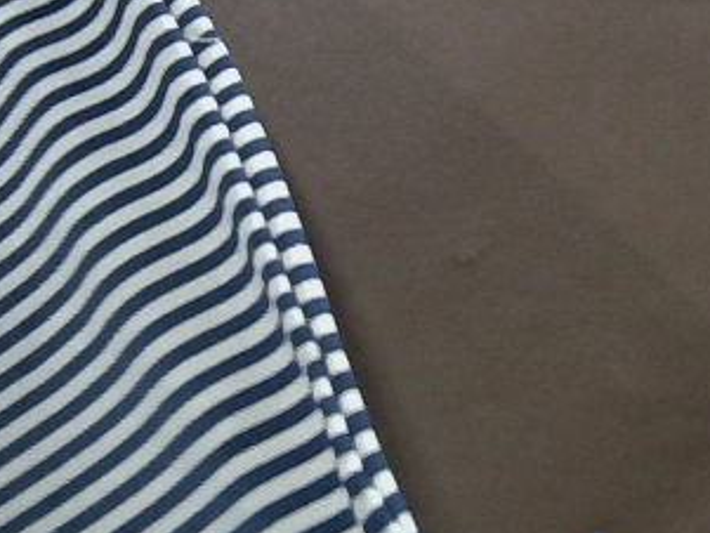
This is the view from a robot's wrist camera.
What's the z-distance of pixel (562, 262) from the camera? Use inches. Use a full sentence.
From where the picture was taken, pixel (562, 262) is about 8.3 inches away.

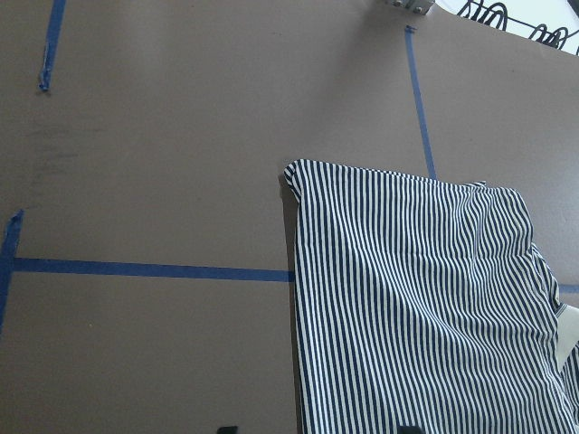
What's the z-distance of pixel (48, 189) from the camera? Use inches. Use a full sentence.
From where the picture was taken, pixel (48, 189) is about 12.9 inches away.

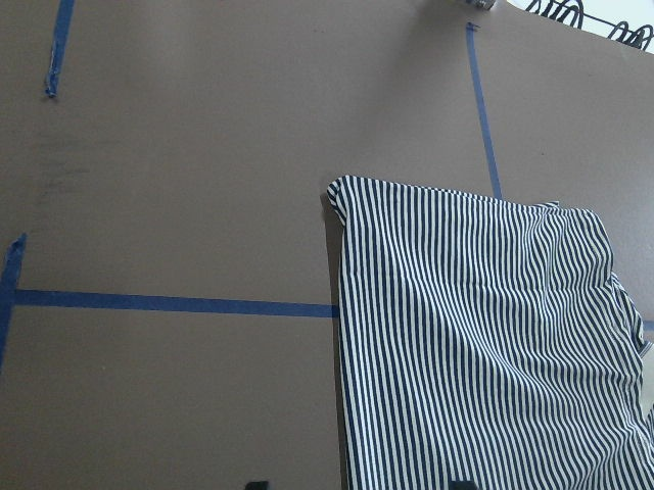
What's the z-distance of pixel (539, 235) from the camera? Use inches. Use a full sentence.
From where the picture was taken, pixel (539, 235) is about 18.3 inches away.

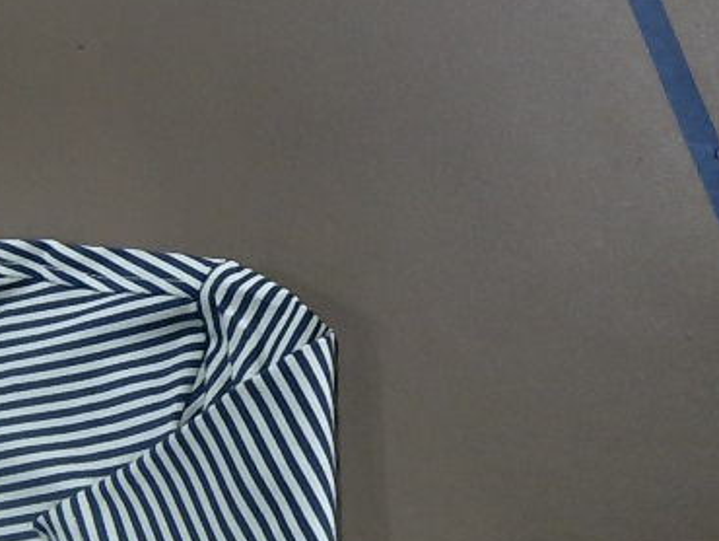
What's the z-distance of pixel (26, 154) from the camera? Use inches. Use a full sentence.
From where the picture was taken, pixel (26, 154) is about 15.4 inches away.

